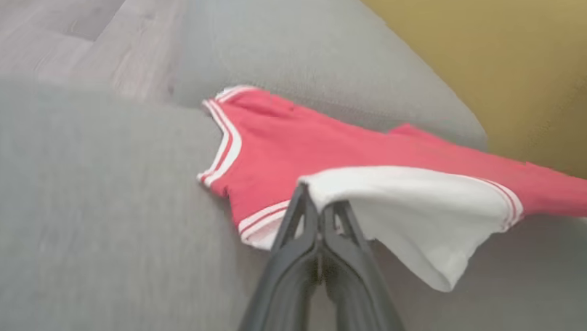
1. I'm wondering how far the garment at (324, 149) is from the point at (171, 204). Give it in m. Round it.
0.11 meters
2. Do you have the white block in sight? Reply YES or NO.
NO
